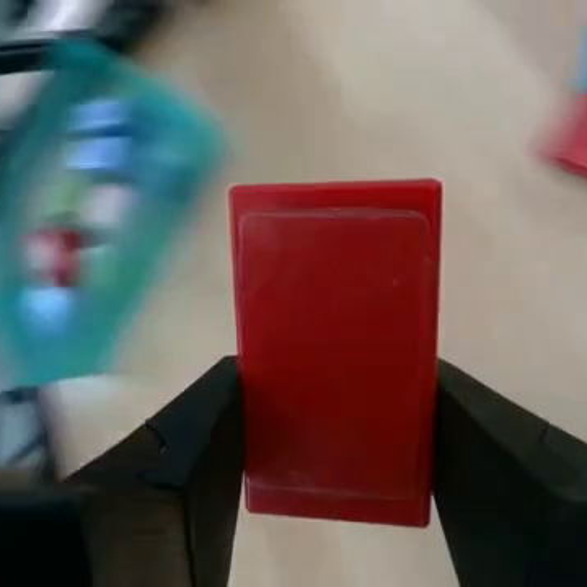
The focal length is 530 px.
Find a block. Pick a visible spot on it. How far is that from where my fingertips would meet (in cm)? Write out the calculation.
Where the fingertips would meet: at (338, 381), depth ≈ 10.9 cm
Block: at (333, 242), depth ≈ 8.5 cm
Forward = object depth - fingertip depth = 8.5 - 10.9 = -2.4 cm
Right of the fingertips ≈ -0.3 cm
Down from the fingertips ≈ -2.6 cm
Straight-line distance = √(forward² + right² + down²) = √((-2.4)² + (-0.3)² + (-2.6)²) = 3.6 cm
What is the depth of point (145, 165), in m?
0.417
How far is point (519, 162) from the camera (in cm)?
28.8
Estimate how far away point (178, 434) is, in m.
0.071
